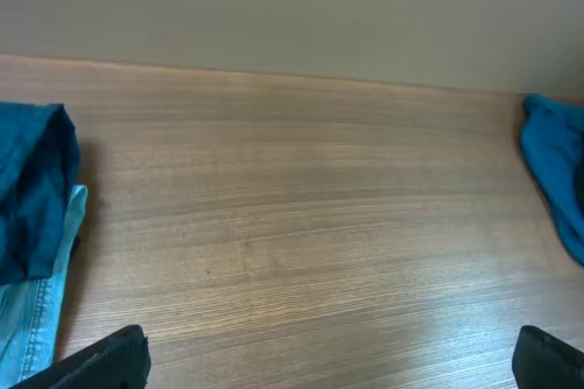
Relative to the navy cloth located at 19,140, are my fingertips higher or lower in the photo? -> lower
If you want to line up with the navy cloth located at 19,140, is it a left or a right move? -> left
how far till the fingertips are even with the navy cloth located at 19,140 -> about 25.5 centimeters
